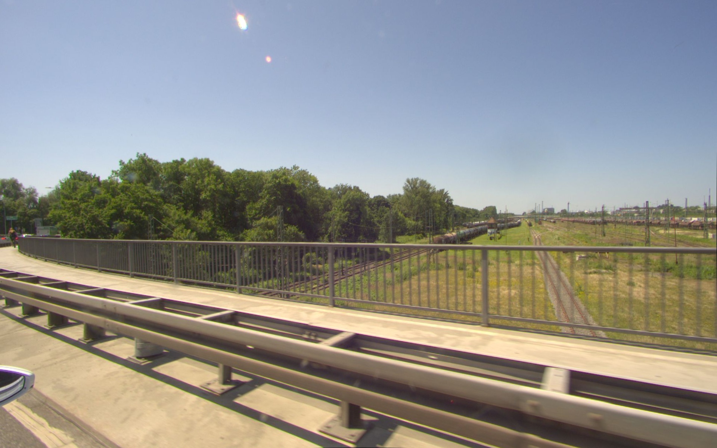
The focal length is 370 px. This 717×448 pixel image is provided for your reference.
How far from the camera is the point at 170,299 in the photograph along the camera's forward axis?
22.5ft

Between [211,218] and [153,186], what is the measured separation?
36.5ft

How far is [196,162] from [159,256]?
7813 cm

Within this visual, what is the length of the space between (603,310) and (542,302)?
5816mm

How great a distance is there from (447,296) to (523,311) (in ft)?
34.1

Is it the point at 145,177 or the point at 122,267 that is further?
the point at 145,177

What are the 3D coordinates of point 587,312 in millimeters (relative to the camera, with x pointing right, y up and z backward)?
(23921, -8237, -38377)

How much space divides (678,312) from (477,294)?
19.7m

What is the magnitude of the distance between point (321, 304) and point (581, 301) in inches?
1198

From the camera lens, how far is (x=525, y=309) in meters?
38.1

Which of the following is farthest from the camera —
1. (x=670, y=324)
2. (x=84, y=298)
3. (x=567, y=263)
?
(x=567, y=263)

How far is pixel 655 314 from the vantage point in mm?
35706

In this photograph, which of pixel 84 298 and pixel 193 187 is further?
pixel 193 187

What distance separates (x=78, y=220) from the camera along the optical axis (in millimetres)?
51645

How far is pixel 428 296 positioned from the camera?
4581cm

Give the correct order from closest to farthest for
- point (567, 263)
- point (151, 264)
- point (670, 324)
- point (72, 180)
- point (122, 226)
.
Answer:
point (151, 264) → point (670, 324) → point (122, 226) → point (72, 180) → point (567, 263)

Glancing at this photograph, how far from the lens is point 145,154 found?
7573 cm

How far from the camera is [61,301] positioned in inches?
183

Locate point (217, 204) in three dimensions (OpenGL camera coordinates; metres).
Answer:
(-29.86, 5.27, -77.24)

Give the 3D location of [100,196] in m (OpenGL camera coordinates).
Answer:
(-40.61, 5.15, -57.55)

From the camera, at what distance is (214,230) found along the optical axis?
6698 cm

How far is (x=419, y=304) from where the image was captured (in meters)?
41.8

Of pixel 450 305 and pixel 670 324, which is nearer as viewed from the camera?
pixel 670 324
